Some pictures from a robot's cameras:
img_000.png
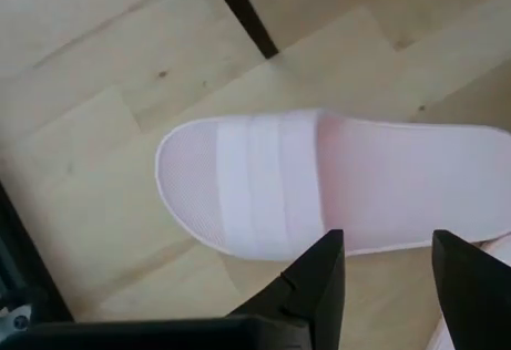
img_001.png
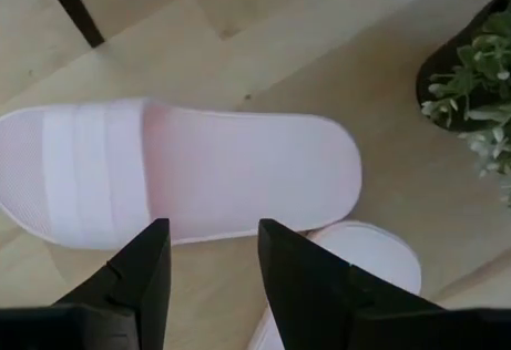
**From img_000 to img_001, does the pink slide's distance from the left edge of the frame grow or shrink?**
shrink

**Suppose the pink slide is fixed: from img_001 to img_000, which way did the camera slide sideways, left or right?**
left

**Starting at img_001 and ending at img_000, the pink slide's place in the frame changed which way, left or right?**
right

